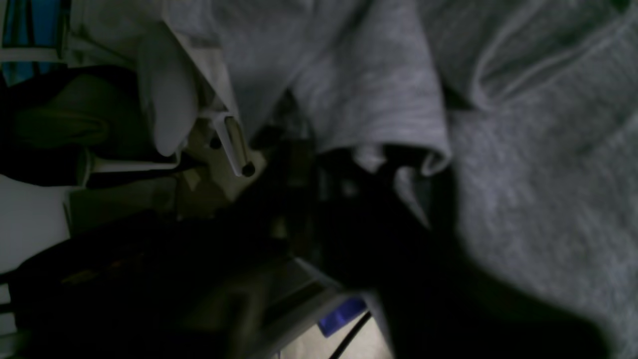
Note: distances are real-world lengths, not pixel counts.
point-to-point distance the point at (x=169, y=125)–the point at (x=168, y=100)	0.1 meters.
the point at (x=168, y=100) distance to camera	1.2 meters.
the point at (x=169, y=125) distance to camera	1.2 meters.
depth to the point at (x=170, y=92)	1.2 meters.
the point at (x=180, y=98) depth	1.2 meters.
